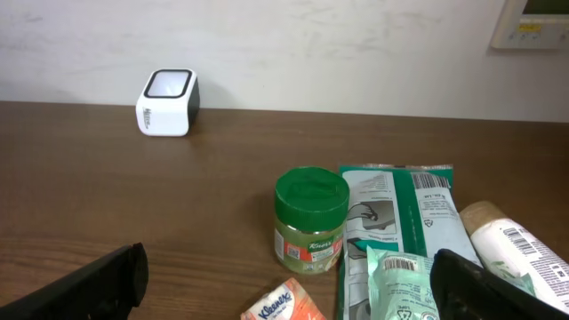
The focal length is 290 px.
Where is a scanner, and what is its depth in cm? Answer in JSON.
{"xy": [167, 101], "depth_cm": 49.3}
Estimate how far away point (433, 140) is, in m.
0.516
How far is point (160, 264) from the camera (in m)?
0.285
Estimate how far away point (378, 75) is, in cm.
57.5
